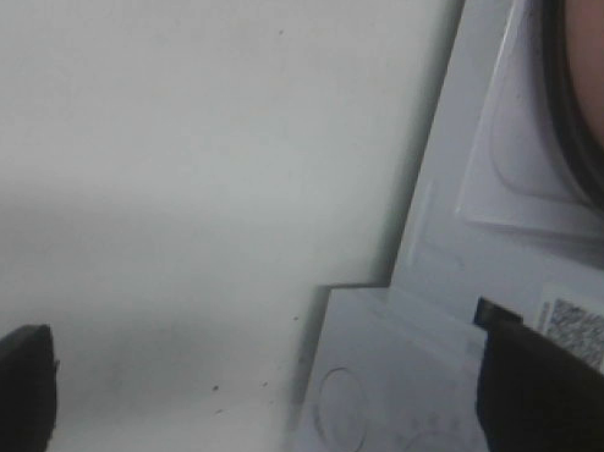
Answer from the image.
Query: Which is at a greater distance from the camera, the surface at 423,178 or the surface at 505,265?
Result: The surface at 423,178.
Query: How far does the camera sit from the surface at 541,412 (inches)?
Result: Around 4.0 inches.
Query: What's the 3D distance the surface at 423,178 to the surface at 541,412 (inches)?
Result: Around 6.6 inches.
Query: Depth estimate for the surface at 47,152, please. [inches]
Result: Around 8.9 inches.
